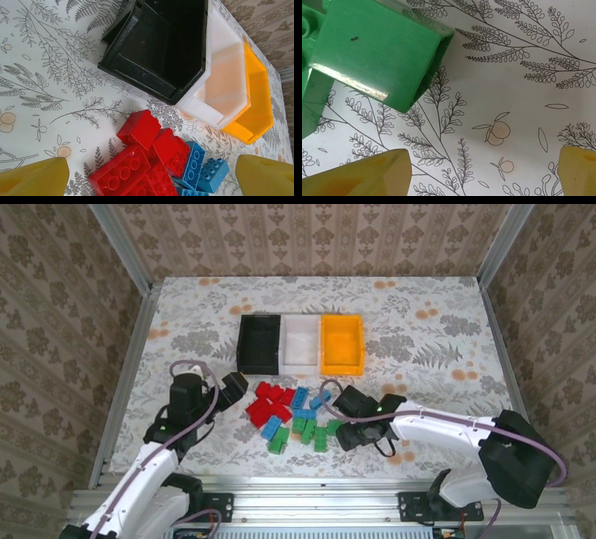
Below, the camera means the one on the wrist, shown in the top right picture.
[request] Find the true width of the green brick at (375, 43).
[reply] 3.9 centimetres.
[request] Camera-to-green brick at (375, 43) range?
[reply] 8.6 centimetres.
